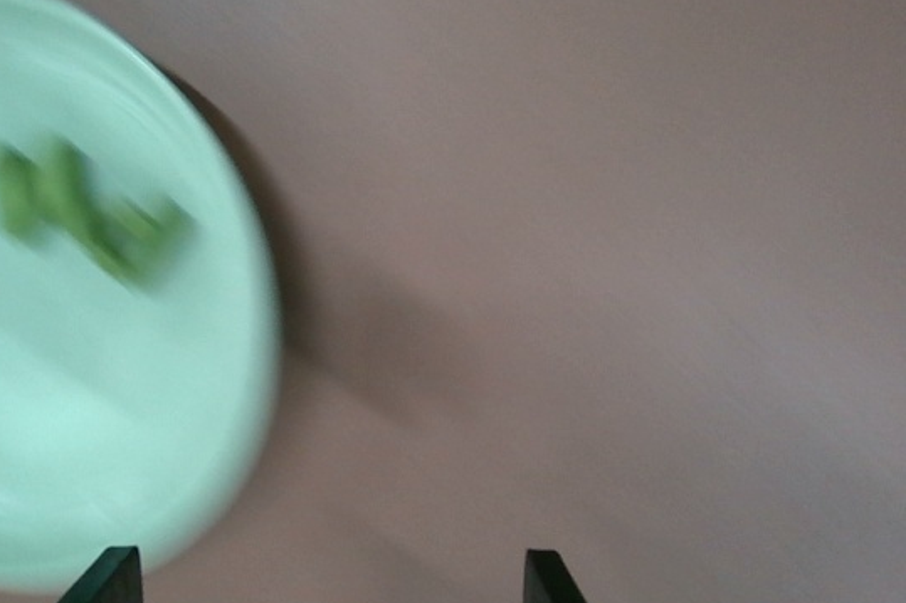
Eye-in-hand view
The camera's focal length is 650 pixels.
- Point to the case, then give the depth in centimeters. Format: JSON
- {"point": null, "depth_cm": null}
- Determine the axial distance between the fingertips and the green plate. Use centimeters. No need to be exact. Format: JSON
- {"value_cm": 7}
